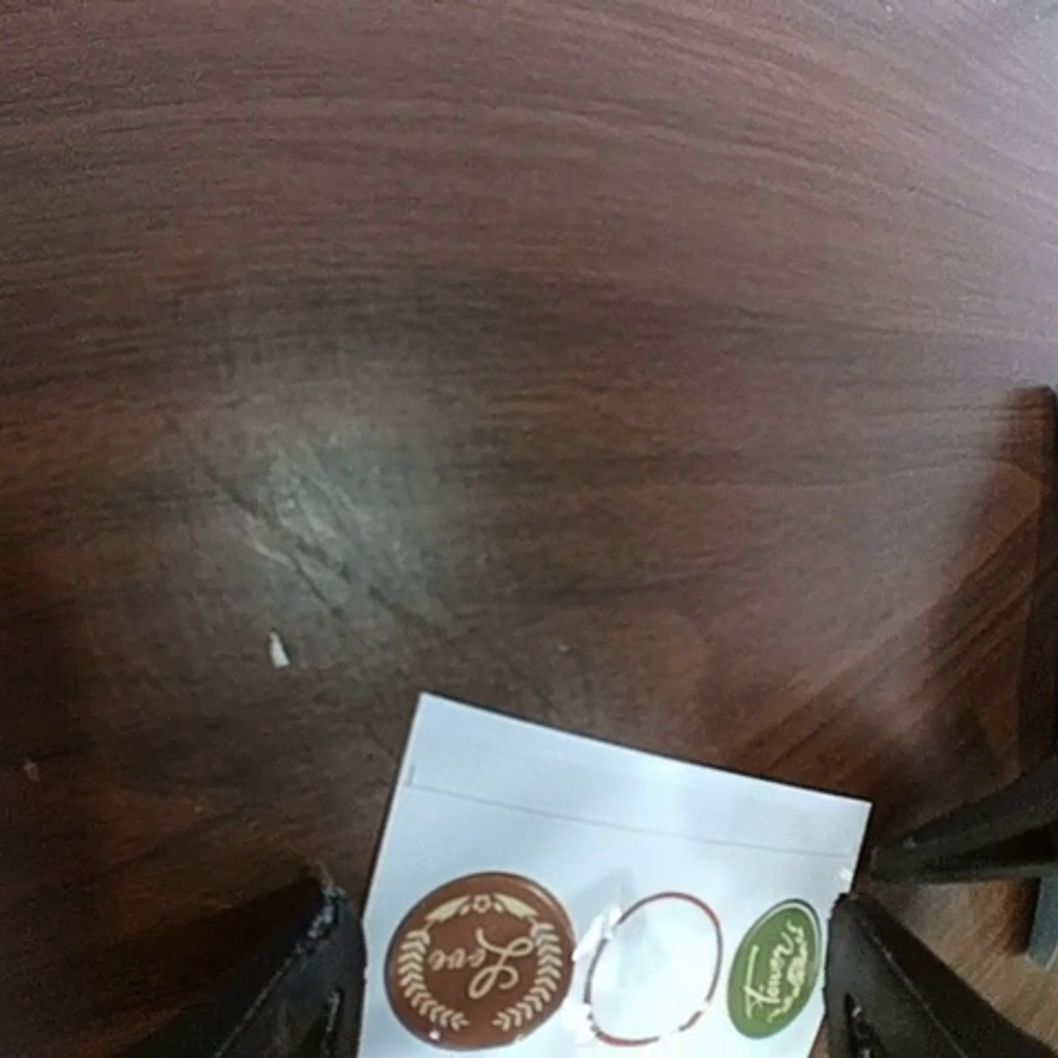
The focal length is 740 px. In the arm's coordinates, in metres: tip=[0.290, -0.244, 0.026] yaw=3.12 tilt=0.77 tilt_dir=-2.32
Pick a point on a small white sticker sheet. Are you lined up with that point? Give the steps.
Small white sticker sheet: pixel (583, 893)
Spot straight below the gripper: (518, 891)
Gap right in the image ≈ 0.013 m
Gap up in the image ≈ -0.003 m
Image right, in the arm's axes = (cos(yaw), sin(yaw)) = (cos(3.12), sin(3.12)) = (-1.000, 0.022)
Image up, in the arm's axes = (-sin(yaw), cos(yaw)) = (-0.022, -1.000)
Move = gap right × image right + gap up × image up = 0.013 × (-1.000, 0.022) + (-0.003) × (-0.022, -1.000) = (-0.013, 0.003) m
Target = tip + move = (0.290, -0.244) + (-0.013, 0.003) = (0.277, -0.241) m
Length of the move = √((-0.013)² + 0.003²) = 0.013 m
Lined up (within 0.02 m)? 0.013 < 0.02, so yes
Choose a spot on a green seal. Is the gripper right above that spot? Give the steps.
Green seal: pixel (774, 970)
Spot straight below the gripper: (518, 891)
Gap right in the image ≈ 0.064 m
Gap up in the image ≈ -0.034 m
Image right, in the arm's axes = (cos(yaw), sin(yaw)) = (cos(3.12), sin(3.12)) = (-1.000, 0.022)
Image up, in the arm's axes = (-sin(yaw), cos(yaw)) = (-0.022, -1.000)
Move = gap right × image right + gap up × image up = 0.064 × (-1.000, 0.022) + (-0.034) × (-0.022, -1.000) = (-0.063, 0.035) m
Target = tip + move = (0.290, -0.244) + (-0.063, 0.035) = (0.227, -0.209) m
Length of the move = √((-0.063)² + 0.035²) = 0.072 m
Lined up (within 0.02 m)? 0.072 ≥ 0.02, so no
